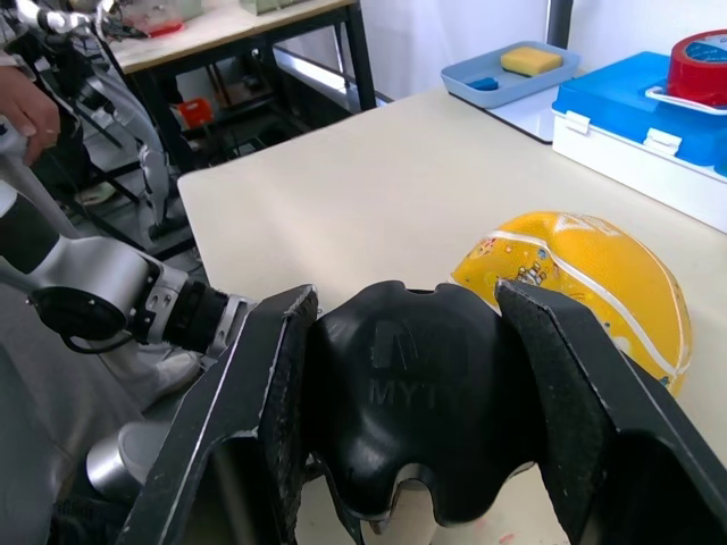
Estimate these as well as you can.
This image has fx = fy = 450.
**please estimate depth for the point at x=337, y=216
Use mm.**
Estimated at 636 millimetres.

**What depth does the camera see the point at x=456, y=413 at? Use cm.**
It's about 7 centimetres away.

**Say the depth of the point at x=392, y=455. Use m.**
Depth: 0.07 metres.

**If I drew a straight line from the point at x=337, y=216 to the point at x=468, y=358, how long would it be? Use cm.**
Around 57 centimetres, point to point.

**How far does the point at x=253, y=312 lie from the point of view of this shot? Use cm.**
Around 8 centimetres.

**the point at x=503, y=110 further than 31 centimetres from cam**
yes

